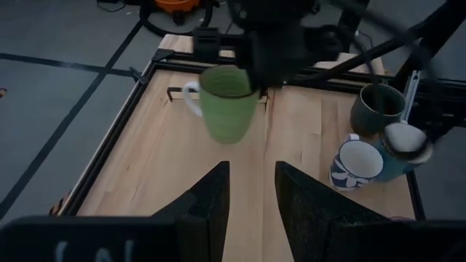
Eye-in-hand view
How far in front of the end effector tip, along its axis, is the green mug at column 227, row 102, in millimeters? 201 millimeters along the approach axis.
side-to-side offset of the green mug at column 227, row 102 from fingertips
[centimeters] Roughly 2.0 centimeters left.
